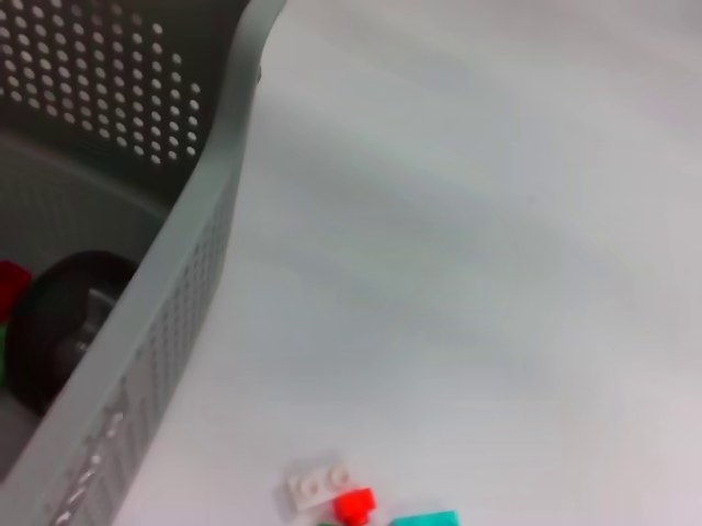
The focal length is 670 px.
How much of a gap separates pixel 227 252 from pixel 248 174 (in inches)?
2.27

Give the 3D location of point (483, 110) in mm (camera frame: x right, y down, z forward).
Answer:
(99, -112, 478)

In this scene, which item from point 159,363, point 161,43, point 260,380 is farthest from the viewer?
point 260,380

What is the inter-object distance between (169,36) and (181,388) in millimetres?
159

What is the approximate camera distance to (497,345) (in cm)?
37.3

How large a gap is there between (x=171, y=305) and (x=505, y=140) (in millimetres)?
313

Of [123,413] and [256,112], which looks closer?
[123,413]

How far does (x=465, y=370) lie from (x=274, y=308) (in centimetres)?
10.8

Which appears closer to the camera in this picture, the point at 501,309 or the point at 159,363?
the point at 159,363

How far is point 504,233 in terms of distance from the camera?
1.377ft

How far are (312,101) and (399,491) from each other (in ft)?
0.837

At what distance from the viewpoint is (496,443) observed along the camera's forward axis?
0.341m

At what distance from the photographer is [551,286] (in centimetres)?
40.5

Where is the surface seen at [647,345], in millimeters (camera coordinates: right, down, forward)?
(179, 46, 397)

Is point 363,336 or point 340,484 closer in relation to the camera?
point 340,484

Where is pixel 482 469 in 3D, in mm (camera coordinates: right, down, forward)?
(68, 100, 332)

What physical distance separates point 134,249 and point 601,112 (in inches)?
14.07

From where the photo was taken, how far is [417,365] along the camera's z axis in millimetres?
355

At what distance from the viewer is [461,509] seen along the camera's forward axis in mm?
319

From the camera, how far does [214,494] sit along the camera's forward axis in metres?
0.298

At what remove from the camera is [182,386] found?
0.320 metres

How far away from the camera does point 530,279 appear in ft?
1.327

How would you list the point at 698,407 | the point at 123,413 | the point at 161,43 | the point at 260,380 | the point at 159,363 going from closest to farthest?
the point at 123,413 < the point at 159,363 < the point at 161,43 < the point at 260,380 < the point at 698,407
